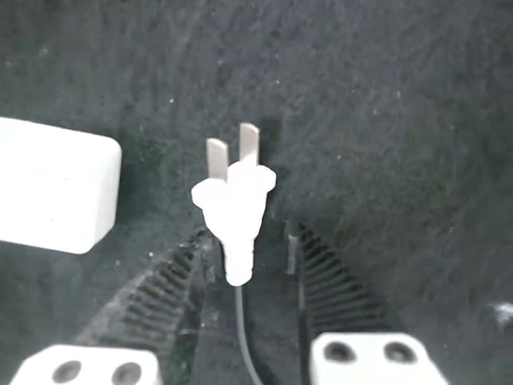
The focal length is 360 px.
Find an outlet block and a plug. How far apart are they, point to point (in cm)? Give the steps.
Outlet block: pixel (55, 197), depth ≈ 9.3 cm
Plug: pixel (233, 200), depth ≈ 10.6 cm
Offset across the image ≈ 4.5 cm
Depth offset = 10.6 − 9.3 = 1.3 cm
Distance = √(offset across the image² + depth offset²) = √(4.5² + 1.3²) = 4.7 cm
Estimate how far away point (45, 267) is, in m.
0.12
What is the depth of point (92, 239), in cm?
10.0
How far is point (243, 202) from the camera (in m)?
0.11
